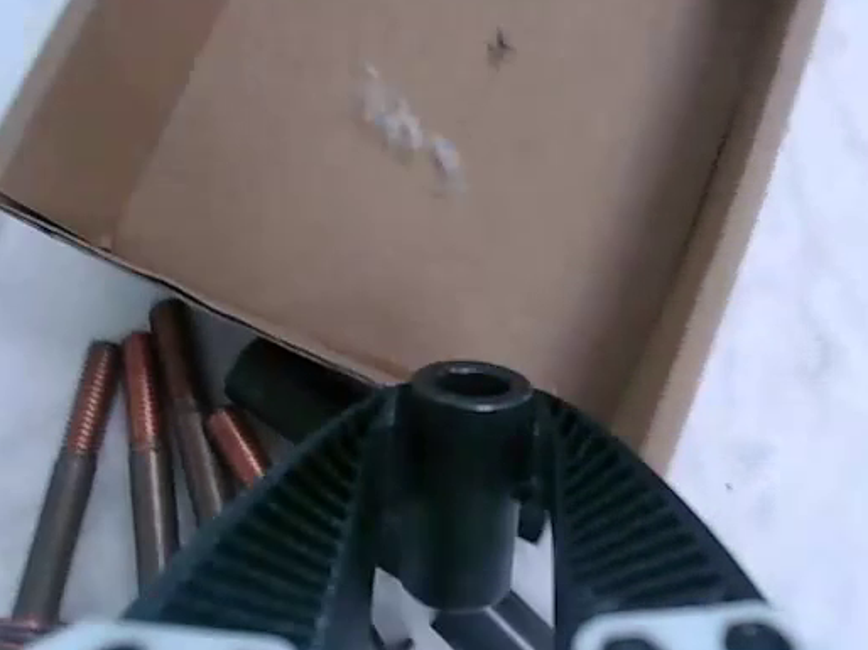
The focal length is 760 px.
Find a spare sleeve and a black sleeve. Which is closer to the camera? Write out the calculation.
Spare sleeve: pixel (291, 384), depth ≈ 19.0 cm
Black sleeve: pixel (468, 487), depth ≈ 12.1 cm
Compare the depths: 12.1 < 19.0
Closer to the camera: black sleeve
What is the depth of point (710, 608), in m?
0.082
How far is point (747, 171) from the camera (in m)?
0.165
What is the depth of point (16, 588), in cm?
19.0
